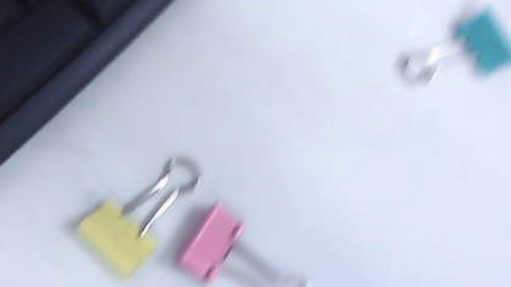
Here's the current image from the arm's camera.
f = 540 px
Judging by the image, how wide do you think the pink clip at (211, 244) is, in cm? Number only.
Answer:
1.5
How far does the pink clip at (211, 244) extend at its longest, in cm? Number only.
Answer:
2.8
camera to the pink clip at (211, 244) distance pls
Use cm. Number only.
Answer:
19.6
